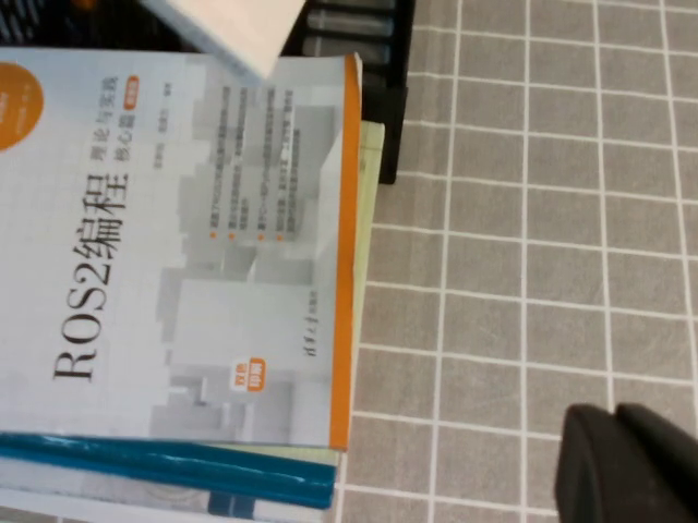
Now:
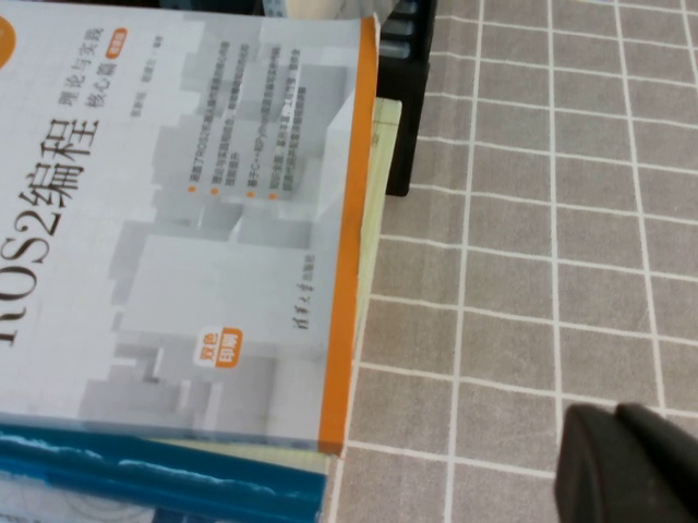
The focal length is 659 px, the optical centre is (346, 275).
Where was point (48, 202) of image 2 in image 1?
[98, 254]
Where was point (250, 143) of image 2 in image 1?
[256, 188]
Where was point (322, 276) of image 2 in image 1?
[324, 309]
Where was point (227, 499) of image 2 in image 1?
[263, 487]
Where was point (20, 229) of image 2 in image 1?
[79, 280]
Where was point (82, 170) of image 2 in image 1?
[121, 223]
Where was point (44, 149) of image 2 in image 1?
[86, 205]
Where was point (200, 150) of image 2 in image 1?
[215, 198]
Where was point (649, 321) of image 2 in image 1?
[603, 295]
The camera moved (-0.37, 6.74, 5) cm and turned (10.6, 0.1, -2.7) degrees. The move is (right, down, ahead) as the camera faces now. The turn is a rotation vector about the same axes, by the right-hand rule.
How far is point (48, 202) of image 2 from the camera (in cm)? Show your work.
In image 1: (98, 254)
Lens distortion: small
Corrected for the turn = (98, 254) rotated by (-10.6, -0.1, 2.7) degrees = (93, 365)
Shift in y = 365 - 202 = 163 px
Pixels from centre = 365 - 275 = 90 px
Depth = (focal length * move down - pixels from centre * move ahead) / shift = (659 * 6.74 - 90 * 5) / 163 = (4441.66 - 450) / 163 = 3991.66 / 163 = 24.5 cm
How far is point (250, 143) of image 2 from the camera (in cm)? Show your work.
In image 1: (256, 188)
Lens distortion: small
Corrected for the turn = (256, 188) rotated by (-10.6, -0.1, 2.7) degrees = (257, 306)
Shift in y = 306 - 143 = 163 px
Pixels from centre = 306 - 275 = 31 px
Depth = (focal length * move down - pixels from centre * move ahead) / shift = (659 * 6.74 - 31 * 5) / 163 = (4441.66 - 155) / 163 = 4286.66 / 163 = 26.3 cm
